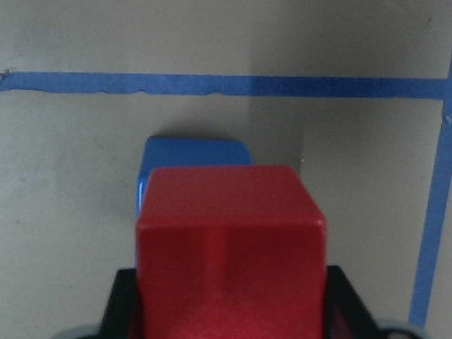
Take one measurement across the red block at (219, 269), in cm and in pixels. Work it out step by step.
Actual span ≈ 4.9 cm
Endpoints: (137, 269), (325, 269)
Span in the image = 325 - 137 = 188 px
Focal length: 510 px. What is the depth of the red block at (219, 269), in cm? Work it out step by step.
Depth = focal length × actual span / span in the image = 510 × 4.9 / 188 = 13.3 cm
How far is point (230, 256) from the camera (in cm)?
13.1
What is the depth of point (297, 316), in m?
0.134
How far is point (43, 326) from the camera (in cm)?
27.4
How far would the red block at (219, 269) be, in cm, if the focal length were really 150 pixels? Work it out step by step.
Depth = focal length × actual span / span in the image = 150 × 4.9 / 188 = 3.9 cm
